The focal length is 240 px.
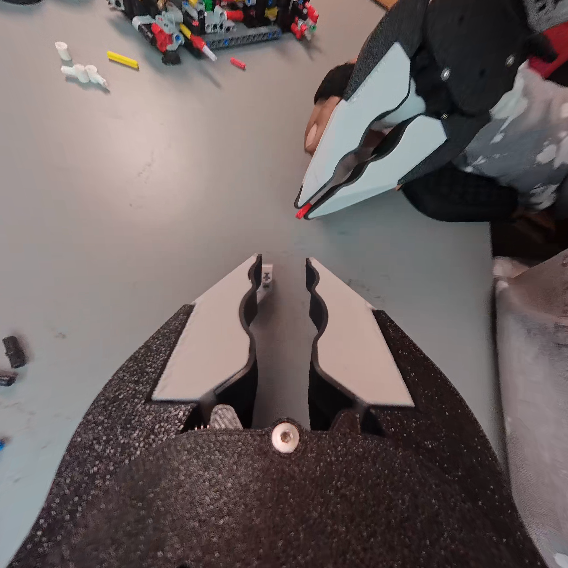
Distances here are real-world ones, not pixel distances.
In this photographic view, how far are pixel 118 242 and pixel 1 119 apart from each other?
11.7 cm

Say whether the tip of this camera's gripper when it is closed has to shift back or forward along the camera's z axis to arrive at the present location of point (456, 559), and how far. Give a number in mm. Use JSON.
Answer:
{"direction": "back", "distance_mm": 115}

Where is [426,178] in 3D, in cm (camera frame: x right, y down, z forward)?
(15.3, -11.4, 25.6)

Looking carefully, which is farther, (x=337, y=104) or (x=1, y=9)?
(x=1, y=9)

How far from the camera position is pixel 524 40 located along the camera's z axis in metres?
0.14

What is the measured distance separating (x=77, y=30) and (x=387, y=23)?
257mm

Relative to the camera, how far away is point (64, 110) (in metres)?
0.18

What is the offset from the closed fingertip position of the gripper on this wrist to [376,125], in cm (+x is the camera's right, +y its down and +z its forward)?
(7.5, -11.3, 3.9)

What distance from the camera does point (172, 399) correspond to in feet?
0.21

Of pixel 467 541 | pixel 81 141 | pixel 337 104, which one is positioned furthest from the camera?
pixel 81 141

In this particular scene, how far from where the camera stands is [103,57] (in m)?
0.20

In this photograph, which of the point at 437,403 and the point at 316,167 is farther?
the point at 316,167

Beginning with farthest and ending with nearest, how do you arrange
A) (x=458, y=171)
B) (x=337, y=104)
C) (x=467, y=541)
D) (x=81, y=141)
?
(x=458, y=171), (x=81, y=141), (x=337, y=104), (x=467, y=541)

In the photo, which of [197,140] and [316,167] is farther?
[197,140]

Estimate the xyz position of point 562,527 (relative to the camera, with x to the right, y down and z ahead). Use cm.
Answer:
(17.4, 15.2, 14.9)

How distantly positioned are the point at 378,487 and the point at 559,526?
0.22 meters

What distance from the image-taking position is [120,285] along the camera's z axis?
147 mm

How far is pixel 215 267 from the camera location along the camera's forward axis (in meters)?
0.17

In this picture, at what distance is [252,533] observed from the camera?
0.129 ft

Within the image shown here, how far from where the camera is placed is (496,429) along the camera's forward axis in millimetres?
193

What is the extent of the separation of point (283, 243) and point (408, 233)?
138mm

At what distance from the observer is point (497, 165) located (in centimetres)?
27.5

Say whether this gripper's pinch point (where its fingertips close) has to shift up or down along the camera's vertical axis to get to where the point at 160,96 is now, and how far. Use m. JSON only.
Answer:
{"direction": "up", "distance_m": 0.149}

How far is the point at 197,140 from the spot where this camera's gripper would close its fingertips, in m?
0.14

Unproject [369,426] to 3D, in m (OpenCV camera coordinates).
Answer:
(0.022, 0.038, 0.063)

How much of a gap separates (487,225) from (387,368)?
0.32 meters

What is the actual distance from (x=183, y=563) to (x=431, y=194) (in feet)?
1.00
